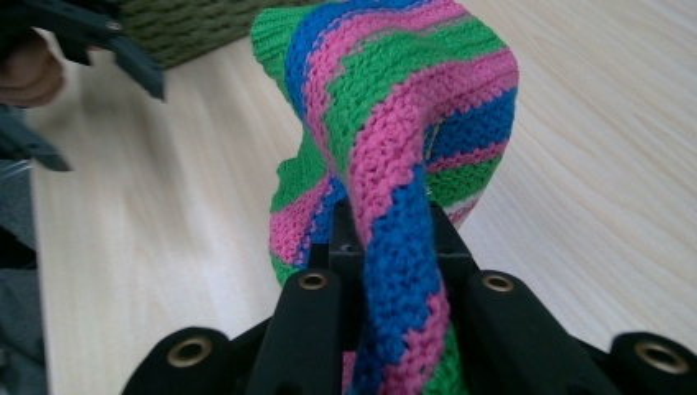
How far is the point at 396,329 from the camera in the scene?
0.06 metres

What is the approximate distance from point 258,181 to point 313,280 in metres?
0.21

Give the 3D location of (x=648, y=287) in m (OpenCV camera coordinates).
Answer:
(0.169, 0.051, 0.200)

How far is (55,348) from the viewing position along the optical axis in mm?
227

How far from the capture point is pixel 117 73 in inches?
13.38

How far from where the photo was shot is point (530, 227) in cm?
22.4

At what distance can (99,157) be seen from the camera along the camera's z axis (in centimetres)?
29.6

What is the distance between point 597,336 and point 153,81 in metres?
0.30

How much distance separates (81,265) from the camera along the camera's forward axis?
0.25 meters

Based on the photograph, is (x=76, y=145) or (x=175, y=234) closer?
(x=175, y=234)

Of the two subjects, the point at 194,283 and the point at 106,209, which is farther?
the point at 106,209

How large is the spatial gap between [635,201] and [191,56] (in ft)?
1.21

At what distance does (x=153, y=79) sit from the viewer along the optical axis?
0.22m

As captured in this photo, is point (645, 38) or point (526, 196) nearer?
point (526, 196)

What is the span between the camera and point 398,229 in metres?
0.07

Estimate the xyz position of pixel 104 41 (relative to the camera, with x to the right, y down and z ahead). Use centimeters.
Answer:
(-15.2, -9.7, 22.1)

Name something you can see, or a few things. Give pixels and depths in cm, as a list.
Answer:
- striped knitted cloth (395,107): 7.0 cm
- table (592,165): 23.7 cm

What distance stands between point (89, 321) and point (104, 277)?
29mm
